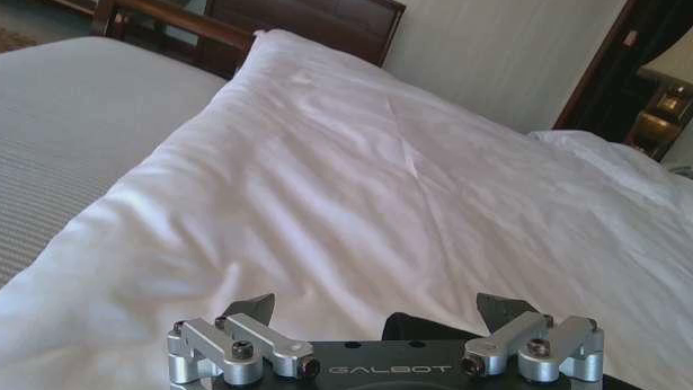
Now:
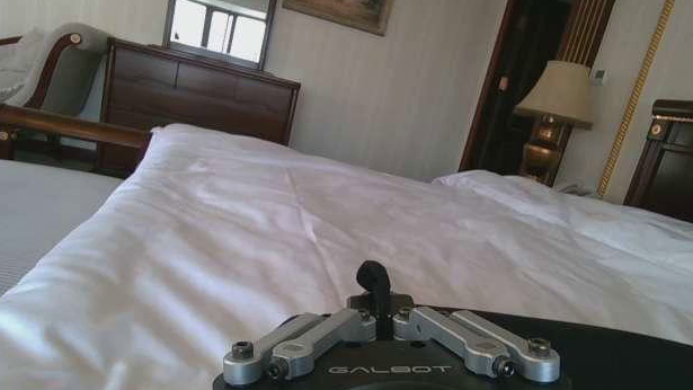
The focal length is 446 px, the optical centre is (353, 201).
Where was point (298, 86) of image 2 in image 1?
[402, 8]
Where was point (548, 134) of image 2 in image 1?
[671, 105]
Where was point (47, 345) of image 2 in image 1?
[171, 231]
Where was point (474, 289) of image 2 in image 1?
[576, 260]
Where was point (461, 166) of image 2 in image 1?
[558, 122]
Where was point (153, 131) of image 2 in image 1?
[257, 34]
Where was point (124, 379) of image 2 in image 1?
[240, 280]
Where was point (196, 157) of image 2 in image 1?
[299, 67]
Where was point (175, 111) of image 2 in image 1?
[275, 16]
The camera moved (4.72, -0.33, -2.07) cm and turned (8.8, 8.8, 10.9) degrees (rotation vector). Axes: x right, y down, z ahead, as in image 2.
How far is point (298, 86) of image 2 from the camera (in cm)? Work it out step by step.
Same point in image 1: (402, 8)
Lens distortion: small
With the camera's turn undone = (402, 8) rotated by (-8.8, -8.8, -10.9) degrees = (304, 85)
Disparity in x = 304 - 298 = 6 px, too small to triangulate
Depth ≈ 291.8 cm
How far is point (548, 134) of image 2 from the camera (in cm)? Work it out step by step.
Same point in image 1: (671, 105)
Lens distortion: small
With the camera's turn undone = (671, 105) rotated by (-8.8, -8.8, -10.9) degrees = (556, 134)
Disparity in x = 556 - 548 = 8 px, too small to triangulate
Depth ≈ 256.0 cm
